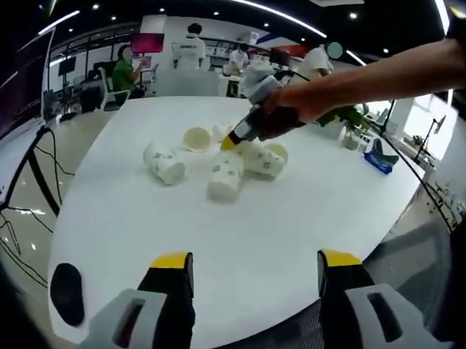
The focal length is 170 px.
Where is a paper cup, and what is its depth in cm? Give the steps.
Pixel: (228, 163)
Edge pixels: (212, 173), (240, 180)
Size in pixels = sqrt((240 - 212)**2 + (180 - 173)**2) = 29 px
Physical size ~ 5.6 cm
Distance from the camera = focal length * physical size / size in pixels = 170 * 5.6 / 29 = 32.8 cm
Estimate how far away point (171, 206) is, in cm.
29.3
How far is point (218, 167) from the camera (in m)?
0.33
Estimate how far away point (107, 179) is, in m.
0.29
